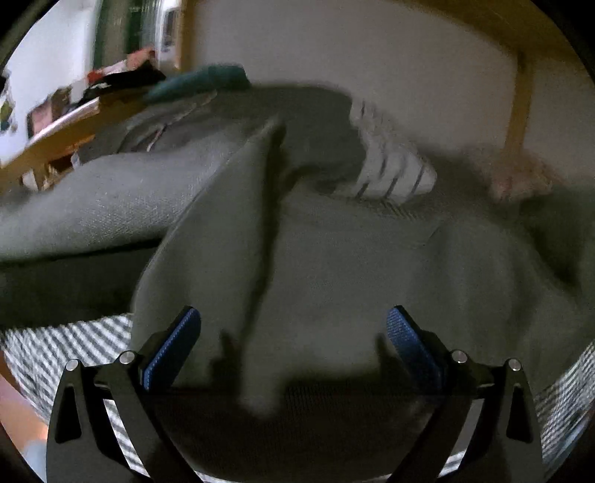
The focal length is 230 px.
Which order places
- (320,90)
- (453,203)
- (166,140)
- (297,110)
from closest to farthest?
(166,140) → (453,203) → (297,110) → (320,90)

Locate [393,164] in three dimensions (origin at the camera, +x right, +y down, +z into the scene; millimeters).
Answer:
(205, -179, 432)

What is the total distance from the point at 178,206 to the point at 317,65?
1064mm

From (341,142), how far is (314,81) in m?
0.707

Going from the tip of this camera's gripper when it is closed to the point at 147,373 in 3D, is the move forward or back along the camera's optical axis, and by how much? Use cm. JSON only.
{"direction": "back", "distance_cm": 6.9}

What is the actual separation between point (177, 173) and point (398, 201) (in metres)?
0.420

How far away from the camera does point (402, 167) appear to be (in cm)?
43.6

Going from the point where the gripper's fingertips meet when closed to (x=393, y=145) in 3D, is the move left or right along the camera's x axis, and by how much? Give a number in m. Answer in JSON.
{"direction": "right", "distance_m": 0.244}

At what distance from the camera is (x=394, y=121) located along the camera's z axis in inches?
36.98

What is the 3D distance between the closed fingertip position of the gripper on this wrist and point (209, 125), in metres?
0.483

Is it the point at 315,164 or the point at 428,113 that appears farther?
the point at 428,113

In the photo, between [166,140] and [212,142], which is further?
[166,140]

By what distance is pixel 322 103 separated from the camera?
738mm

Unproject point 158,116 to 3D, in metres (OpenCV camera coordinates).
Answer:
(-0.373, -0.360, 0.464)

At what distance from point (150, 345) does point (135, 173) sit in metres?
0.171

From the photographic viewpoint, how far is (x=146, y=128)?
42.0 cm

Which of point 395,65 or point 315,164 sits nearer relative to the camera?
point 315,164

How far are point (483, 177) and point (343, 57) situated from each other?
84.1 cm

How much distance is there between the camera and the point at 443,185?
1.981 feet

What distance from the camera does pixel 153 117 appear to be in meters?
0.456

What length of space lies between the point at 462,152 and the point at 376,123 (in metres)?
0.680

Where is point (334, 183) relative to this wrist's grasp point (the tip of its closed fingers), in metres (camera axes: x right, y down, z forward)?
(0.073, -0.160, 0.292)

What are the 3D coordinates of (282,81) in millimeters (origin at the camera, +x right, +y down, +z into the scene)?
(-63, -799, 882)

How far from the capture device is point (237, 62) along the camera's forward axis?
822mm

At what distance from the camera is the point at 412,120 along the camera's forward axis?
91.5 centimetres

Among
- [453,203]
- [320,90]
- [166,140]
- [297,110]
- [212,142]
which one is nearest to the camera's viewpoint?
[212,142]

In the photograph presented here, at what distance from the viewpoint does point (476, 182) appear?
2.355 feet
